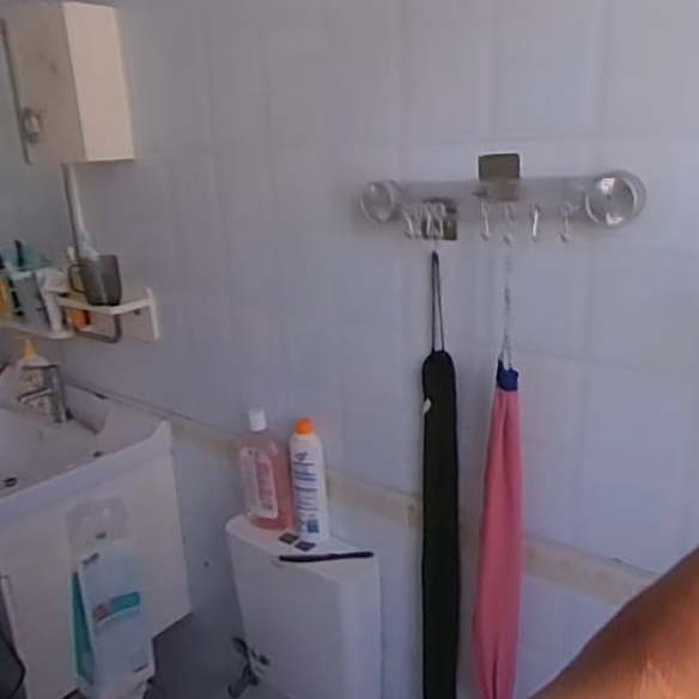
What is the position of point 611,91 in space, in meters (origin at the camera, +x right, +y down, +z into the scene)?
(0.319, -0.315, 0.848)

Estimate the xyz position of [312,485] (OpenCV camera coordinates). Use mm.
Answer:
(-69, 256, 1310)

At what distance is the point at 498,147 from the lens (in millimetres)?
949

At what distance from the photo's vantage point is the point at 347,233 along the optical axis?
116.0cm

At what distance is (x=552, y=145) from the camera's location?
905mm

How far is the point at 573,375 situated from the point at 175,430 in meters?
0.995

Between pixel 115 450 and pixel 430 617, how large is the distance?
80.4 cm

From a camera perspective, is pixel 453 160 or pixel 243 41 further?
pixel 243 41

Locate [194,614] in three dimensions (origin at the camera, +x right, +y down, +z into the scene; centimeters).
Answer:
(-39.4, 67.4, 176.6)

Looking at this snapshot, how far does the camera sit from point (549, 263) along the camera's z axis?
92.5cm

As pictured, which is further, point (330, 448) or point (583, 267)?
point (330, 448)

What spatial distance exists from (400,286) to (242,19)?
54.8 centimetres

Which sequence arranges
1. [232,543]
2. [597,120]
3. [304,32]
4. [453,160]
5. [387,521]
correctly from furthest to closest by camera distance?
[232,543] > [387,521] > [304,32] > [453,160] > [597,120]

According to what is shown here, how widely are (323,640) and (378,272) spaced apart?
0.755 metres

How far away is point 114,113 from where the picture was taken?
1454mm

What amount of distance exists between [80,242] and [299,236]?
631mm

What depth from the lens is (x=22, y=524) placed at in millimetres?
1414

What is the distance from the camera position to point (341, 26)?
3.525ft

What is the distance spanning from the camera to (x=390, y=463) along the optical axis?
4.046 ft

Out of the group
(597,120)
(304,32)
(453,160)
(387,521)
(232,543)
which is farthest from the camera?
(232,543)

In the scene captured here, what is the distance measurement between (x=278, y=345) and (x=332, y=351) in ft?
0.443

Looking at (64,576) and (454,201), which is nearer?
(454,201)

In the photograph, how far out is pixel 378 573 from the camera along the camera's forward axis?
51.34 inches
